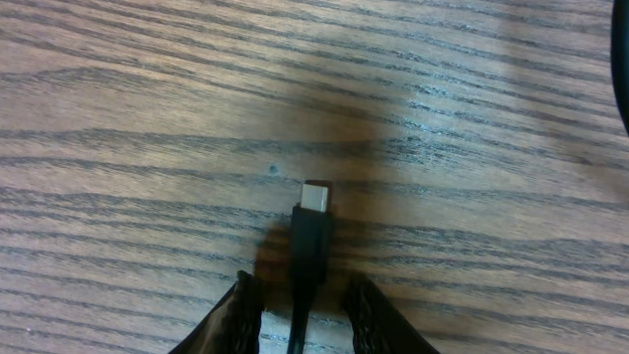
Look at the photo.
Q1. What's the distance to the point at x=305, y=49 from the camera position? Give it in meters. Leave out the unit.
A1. 0.094

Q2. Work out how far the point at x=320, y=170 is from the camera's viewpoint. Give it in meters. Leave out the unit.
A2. 0.096

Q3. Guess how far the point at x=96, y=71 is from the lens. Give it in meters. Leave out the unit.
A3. 0.101

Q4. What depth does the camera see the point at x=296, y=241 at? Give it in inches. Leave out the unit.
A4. 3.6

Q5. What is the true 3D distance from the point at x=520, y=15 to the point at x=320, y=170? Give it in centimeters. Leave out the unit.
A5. 6.9

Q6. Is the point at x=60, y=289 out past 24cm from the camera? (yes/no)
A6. no

